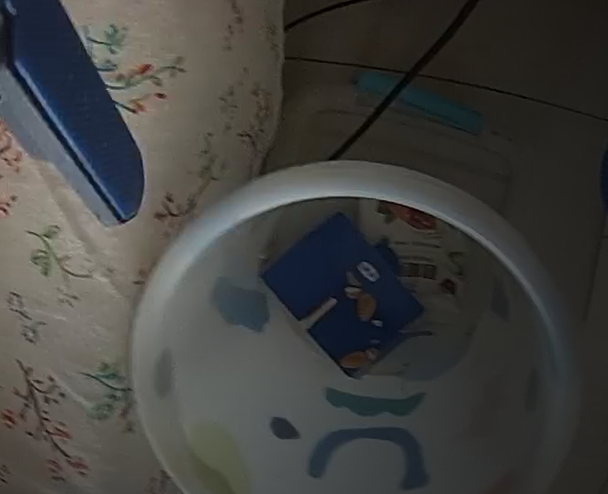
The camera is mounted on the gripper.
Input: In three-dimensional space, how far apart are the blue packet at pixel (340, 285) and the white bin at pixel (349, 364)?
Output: 0.055 m
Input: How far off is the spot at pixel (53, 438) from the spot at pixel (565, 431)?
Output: 0.231 m
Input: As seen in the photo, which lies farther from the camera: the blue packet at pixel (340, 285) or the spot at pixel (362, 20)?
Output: The spot at pixel (362, 20)
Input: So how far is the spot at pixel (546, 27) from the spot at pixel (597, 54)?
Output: 0.050 m
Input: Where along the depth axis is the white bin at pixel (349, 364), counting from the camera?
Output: 0.375 m
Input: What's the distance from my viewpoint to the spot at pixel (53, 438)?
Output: 0.240 m
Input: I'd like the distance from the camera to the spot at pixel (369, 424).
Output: 0.345 m
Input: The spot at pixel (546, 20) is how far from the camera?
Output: 0.438 m
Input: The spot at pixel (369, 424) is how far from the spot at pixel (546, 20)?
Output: 0.371 m
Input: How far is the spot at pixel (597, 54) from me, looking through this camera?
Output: 0.433 m
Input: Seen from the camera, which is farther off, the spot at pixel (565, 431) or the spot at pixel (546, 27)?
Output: The spot at pixel (546, 27)
